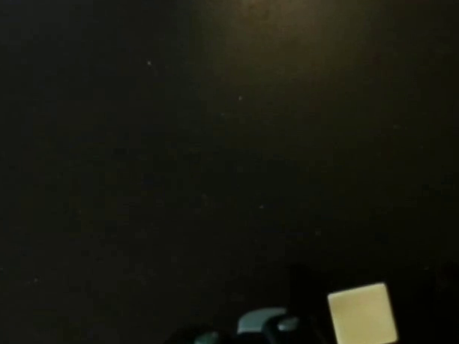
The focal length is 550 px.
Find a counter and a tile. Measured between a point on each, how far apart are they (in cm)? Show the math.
Counter: at (18, 145), depth ≈ 18.6 cm
Tile: at (362, 317), depth ≈ 17.5 cm
Difference in the image plane ≈ 12.8 cm
Depth difference = 18.6 - 17.5 = 1.1 cm
Straight-line distance = sqrt(difference in the image plane^2 + depth difference^2) = sqrt(12.8^2 + 1.1^2) = 12.8 cm
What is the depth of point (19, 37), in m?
0.190
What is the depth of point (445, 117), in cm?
18.2
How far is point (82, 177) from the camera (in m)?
0.184
